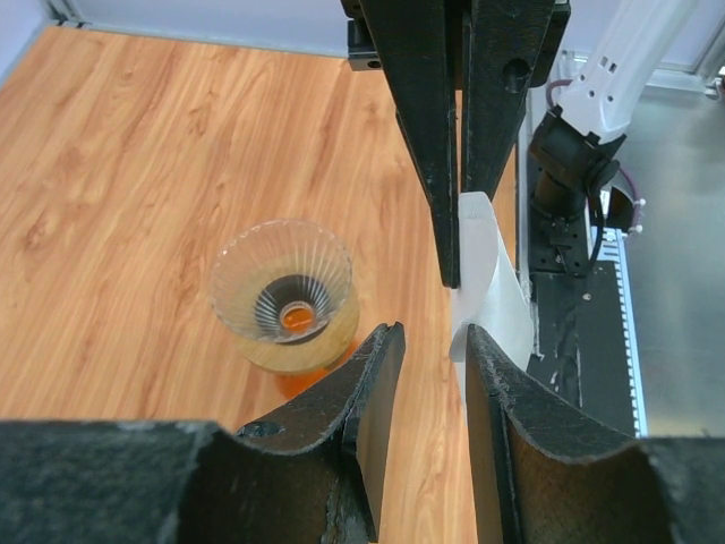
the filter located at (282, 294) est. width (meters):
0.093
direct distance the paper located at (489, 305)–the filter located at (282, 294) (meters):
0.260
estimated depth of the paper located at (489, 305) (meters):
0.167
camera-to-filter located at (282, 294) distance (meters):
0.387
